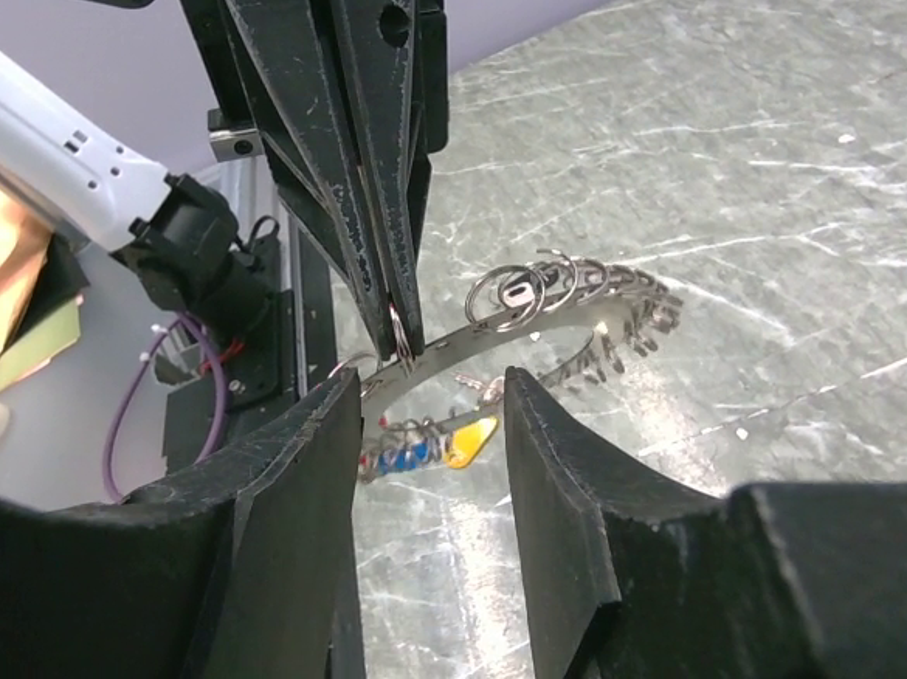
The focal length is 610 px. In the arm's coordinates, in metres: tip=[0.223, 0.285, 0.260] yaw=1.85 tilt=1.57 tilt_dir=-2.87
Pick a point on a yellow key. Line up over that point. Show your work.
Yellow key: pixel (469, 445)
Going straight down, the gripper lands at: (598, 615)
Gap right in the image ~ -0.071 m
Gap up in the image ~ 0.109 m
Image right, in the arm's axes = (cos(yaw), sin(yaw)) = (cos(1.85), sin(1.85)) = (-0.276, 0.961)
Image up, in the arm's axes = (-sin(yaw), cos(yaw)) = (-0.961, -0.276)
Move = gap right * image right + gap up * image up = -0.071 * (-0.276, 0.961) + 0.109 * (-0.961, -0.276) = (-0.085, -0.098) m
New position = tip + move = (0.223, 0.285) + (-0.085, -0.098) = (0.138, 0.187) m
Length of the move = sqrt((-0.085)**2 + (-0.098)**2) = 0.130 m
Lined up before moving (within 0.02 m)? 0.130 >= 0.02, so no
